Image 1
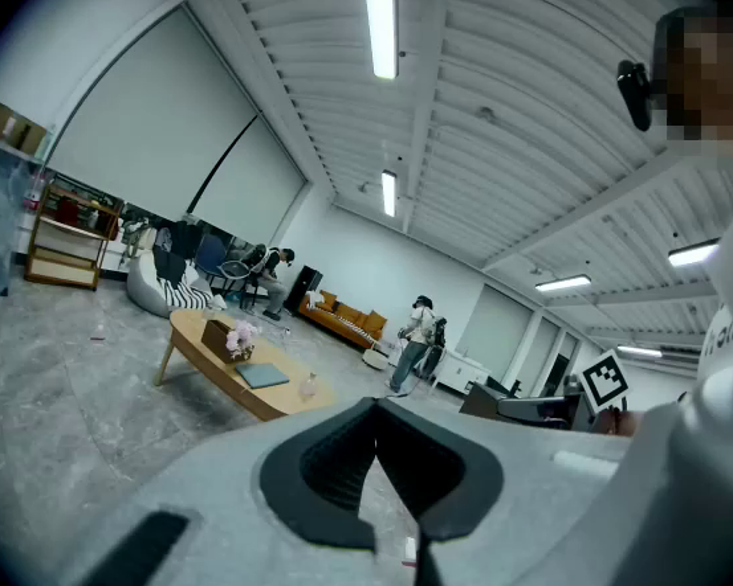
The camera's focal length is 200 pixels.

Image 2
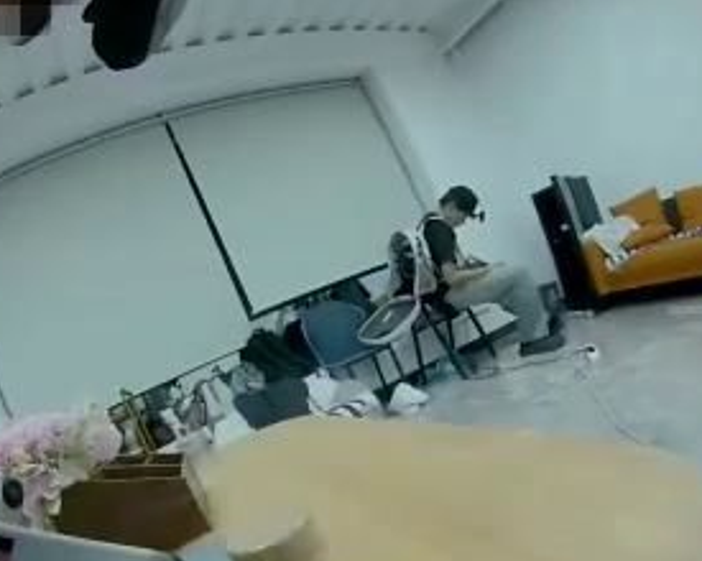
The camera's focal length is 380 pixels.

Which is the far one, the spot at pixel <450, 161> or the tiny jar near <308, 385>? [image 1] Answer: the spot at pixel <450, 161>
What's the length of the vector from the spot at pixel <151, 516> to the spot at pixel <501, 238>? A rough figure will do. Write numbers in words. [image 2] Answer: twelve feet
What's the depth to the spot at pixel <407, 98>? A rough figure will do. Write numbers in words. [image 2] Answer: twelve feet
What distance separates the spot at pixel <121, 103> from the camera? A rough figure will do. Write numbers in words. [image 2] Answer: eight feet
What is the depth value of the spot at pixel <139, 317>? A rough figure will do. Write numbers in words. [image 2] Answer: eight feet
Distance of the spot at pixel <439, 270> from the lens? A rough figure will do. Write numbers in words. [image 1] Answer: fourteen feet
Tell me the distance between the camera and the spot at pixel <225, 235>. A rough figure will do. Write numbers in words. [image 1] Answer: nine feet
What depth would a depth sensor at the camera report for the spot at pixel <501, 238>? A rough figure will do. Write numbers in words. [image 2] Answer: twelve feet
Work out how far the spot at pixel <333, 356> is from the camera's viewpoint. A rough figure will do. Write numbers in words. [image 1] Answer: nine feet
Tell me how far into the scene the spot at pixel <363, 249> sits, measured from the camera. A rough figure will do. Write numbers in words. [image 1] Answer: fifteen feet
